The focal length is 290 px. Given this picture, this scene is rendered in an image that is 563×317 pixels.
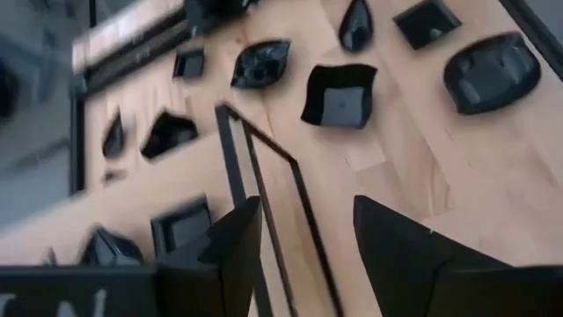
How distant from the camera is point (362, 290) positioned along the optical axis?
0.33 m

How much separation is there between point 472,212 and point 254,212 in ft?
1.02

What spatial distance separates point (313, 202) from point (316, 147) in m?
0.08

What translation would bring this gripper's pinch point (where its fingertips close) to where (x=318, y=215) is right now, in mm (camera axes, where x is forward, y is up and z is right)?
(259, -50, 35)

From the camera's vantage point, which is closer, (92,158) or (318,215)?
(318,215)

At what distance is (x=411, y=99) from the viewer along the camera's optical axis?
36.6cm

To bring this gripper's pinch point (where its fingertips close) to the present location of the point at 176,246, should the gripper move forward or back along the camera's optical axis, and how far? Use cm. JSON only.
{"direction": "forward", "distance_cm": 13.2}

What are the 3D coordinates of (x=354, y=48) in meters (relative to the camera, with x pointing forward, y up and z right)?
(0.411, 0.163, 0.102)

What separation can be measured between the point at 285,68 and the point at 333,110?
0.11 meters

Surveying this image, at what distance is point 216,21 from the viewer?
50.8 centimetres

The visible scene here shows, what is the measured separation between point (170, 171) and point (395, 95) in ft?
0.96

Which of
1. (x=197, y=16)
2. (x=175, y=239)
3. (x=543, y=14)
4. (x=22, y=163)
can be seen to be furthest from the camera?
(x=22, y=163)

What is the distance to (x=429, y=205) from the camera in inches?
12.86

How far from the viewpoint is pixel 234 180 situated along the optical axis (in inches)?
8.45

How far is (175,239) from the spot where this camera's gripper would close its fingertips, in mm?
177

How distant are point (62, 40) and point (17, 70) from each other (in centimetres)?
54.0

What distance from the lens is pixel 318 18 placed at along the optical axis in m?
0.45

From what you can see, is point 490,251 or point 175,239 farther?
point 490,251

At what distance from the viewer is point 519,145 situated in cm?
31.1

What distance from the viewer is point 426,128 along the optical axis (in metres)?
0.35

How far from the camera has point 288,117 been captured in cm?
42.3

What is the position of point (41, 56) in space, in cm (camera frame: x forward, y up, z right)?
(231.8, 86.1, -199.0)

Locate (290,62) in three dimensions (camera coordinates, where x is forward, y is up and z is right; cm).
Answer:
(44.8, 15.7, 1.1)

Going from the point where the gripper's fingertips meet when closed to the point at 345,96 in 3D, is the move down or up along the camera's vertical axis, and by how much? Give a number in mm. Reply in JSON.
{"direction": "up", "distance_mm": 102}

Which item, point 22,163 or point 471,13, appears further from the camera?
point 22,163

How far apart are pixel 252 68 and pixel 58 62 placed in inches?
105.98

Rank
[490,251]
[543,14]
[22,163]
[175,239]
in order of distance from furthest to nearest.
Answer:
[22,163] > [543,14] > [490,251] > [175,239]
